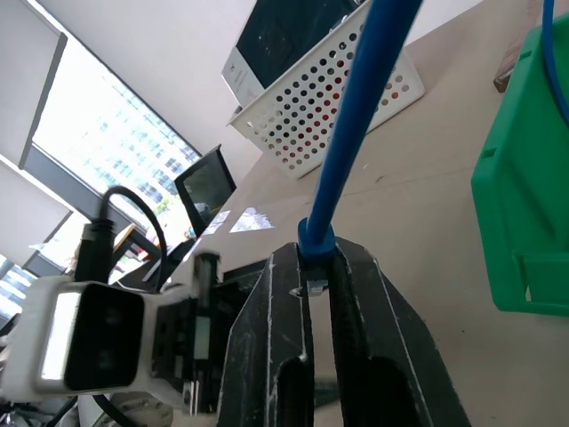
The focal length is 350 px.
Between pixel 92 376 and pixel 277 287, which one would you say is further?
pixel 92 376

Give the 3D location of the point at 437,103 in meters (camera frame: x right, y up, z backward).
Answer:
(0.180, 0.127, -0.399)

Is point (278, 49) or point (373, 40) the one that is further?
point (278, 49)

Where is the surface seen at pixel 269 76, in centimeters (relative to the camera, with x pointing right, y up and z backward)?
(-1.5, 20.4, -51.4)

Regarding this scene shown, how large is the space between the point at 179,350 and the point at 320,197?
5.24 inches

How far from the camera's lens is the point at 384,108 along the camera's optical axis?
0.46 metres

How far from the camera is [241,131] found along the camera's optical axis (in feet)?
1.71

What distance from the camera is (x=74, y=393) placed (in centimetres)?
12.9

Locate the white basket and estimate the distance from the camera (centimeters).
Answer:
[329,97], 46.8 centimeters

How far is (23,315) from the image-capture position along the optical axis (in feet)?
0.44

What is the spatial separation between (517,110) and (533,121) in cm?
1.4

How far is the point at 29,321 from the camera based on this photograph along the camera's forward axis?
0.13 metres

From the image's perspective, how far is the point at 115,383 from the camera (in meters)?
0.14

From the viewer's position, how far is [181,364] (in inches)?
6.67

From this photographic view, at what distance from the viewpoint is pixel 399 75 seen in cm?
43.4

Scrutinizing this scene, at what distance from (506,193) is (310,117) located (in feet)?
1.21

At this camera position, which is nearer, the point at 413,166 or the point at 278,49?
the point at 413,166

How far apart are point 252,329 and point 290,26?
0.51 metres
